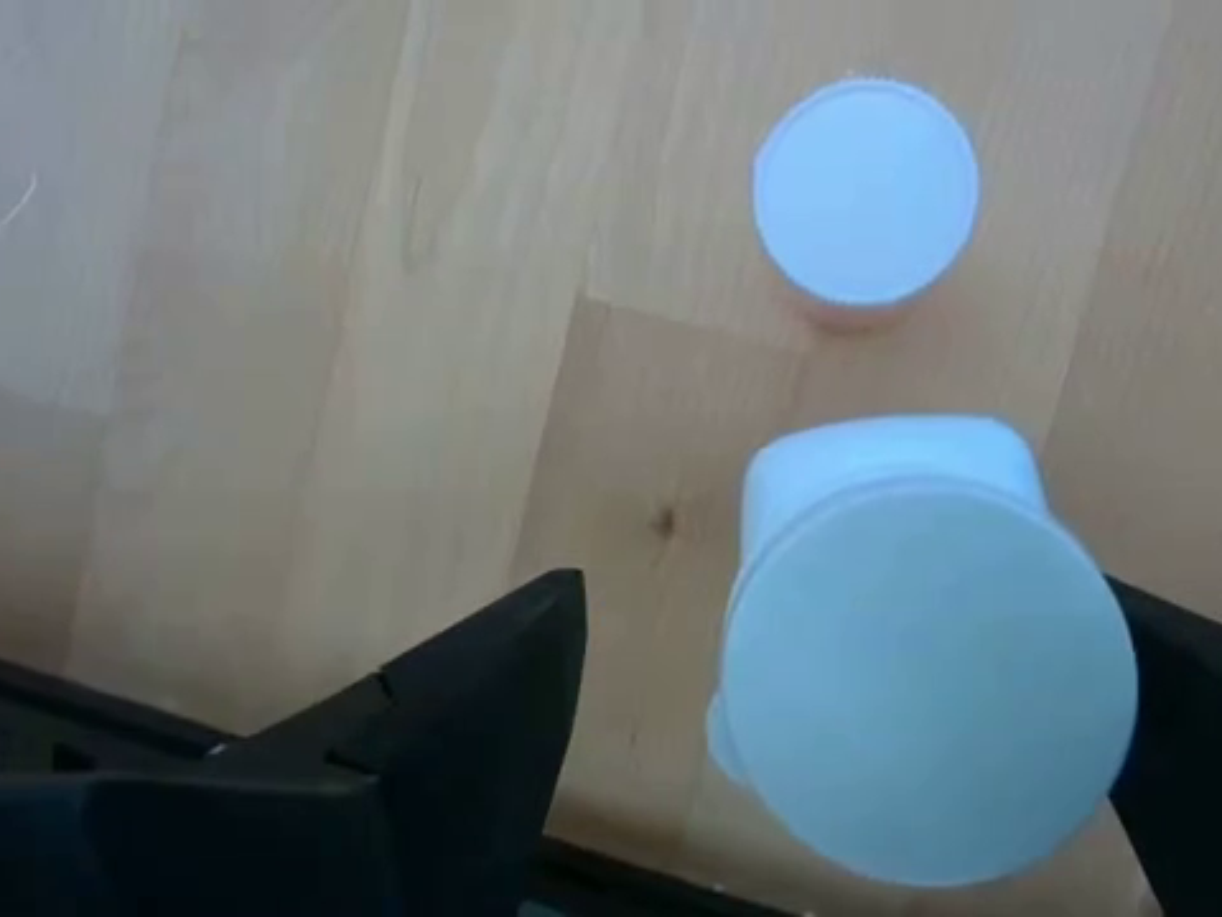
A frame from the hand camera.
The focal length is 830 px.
Q1. With the gripper fingers opening to 4cm, is the tiny bottle located at (x=864, y=189) narrow enough to fit between them? (yes/no)
A1. yes

Q2. Which way does the tiny bottle located at (x=864, y=189) need to move, left or right, to be horizontally centred in the photo?
A2. left

Q3. Which direction in the image, down or up, should the large white-capped bottle located at (x=917, y=676) be moved toward the tiny bottle located at (x=864, y=189)?
A3. up

